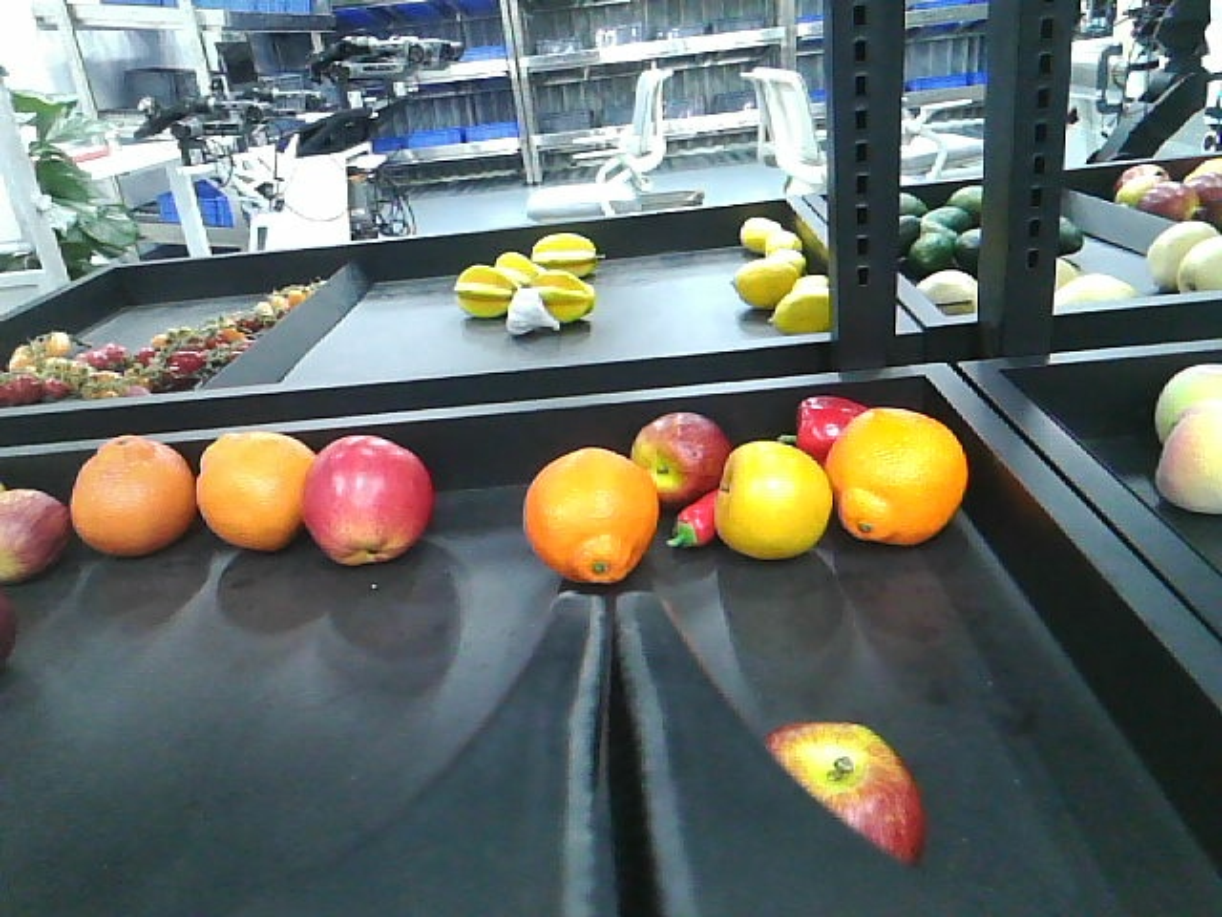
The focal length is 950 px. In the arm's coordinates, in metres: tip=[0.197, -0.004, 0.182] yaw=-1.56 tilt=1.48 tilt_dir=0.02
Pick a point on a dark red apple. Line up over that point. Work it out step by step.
Dark red apple: at (850, 784)
Where the gripper would land: below the image
Offset right in the image ≈ 0.071 m
Offset up in the image ≈ 0.177 m
Image right, in the arm's axes = (cos(yaw), sin(yaw)) = (cos(-1.56), sin(-1.56)) = (0.011, -1.000)
Image up, in the arm's axes = (-sin(yaw), cos(yaw)) = (1.000, 0.011)
Move = offset right · image right + offset up · image up = 0.071 · (0.011, -1.000) + 0.177 · (1.000, 0.011) = (0.178, -0.069) m
Goal = tip + move = (0.197, -0.004) + (0.178, -0.069) = (0.375, -0.073) m
Distance to move = √(0.178² + (-0.069)²) = 0.191 m
Lined up before the move (within 0.02 m)? 0.191 ≥ 0.02, so no
